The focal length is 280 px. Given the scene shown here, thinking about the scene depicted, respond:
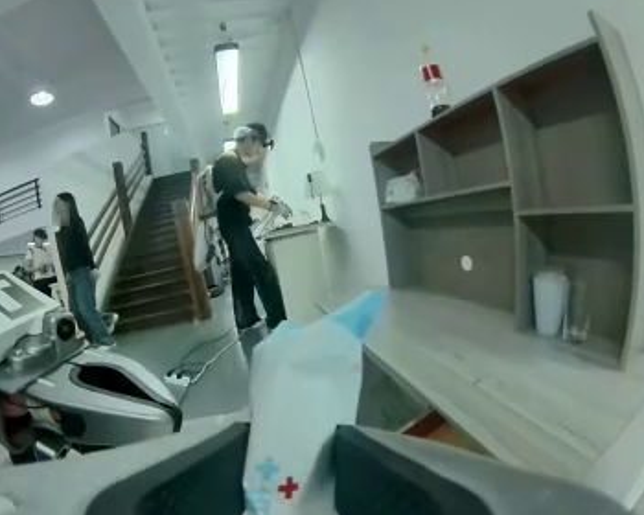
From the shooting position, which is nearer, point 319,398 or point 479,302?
point 319,398

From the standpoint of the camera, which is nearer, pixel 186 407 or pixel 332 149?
pixel 186 407

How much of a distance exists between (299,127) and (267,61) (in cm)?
101.3

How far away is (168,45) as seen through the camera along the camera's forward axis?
6.682 feet

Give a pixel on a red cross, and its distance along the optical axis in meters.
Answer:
[291, 488], 0.078 meters

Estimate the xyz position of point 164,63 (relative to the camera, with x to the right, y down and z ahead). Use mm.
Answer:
(-1447, -1910, 2182)

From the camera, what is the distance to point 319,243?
1.662m

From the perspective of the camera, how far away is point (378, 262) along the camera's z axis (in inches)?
61.29

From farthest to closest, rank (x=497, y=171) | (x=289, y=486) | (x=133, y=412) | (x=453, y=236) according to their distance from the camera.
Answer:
(x=453, y=236)
(x=497, y=171)
(x=133, y=412)
(x=289, y=486)

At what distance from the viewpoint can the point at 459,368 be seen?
49.0cm

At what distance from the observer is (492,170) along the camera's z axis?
2.404 feet

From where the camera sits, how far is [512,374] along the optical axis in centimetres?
43.2

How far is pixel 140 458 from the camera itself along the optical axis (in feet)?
0.169

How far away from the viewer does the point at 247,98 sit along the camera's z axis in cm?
338.3

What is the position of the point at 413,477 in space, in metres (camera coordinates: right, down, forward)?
(0.024, 0.053, 0.055)

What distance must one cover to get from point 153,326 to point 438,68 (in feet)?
10.422

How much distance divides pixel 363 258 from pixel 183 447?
5.580 feet

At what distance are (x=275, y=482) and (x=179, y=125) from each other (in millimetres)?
4275
